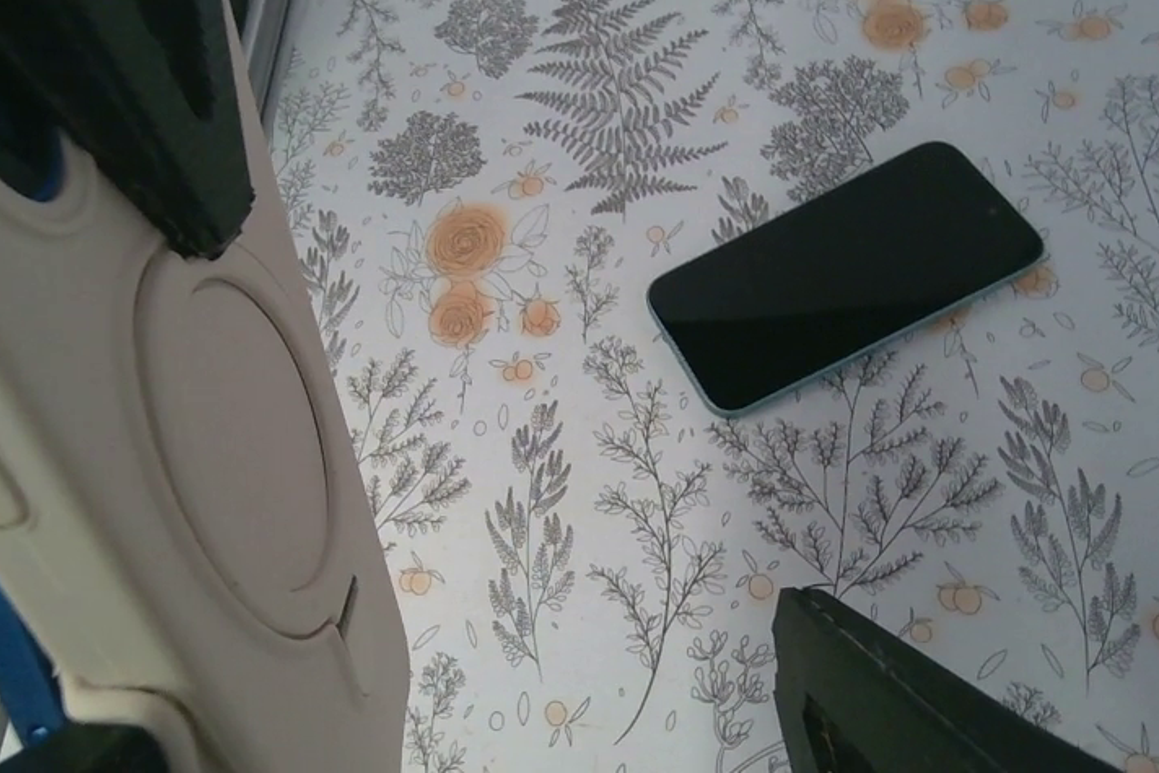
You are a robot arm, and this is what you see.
### Of the blue phone at column 900, row 244 and the blue case at column 8, row 651, which has the smaller depth?
the blue case

### Check the length of the blue phone at column 900, row 244. I need it in m.
approx. 0.146 m

### Say the depth of the cream rubbery phone case at column 90, row 373. I need it in m.
approx. 0.065 m

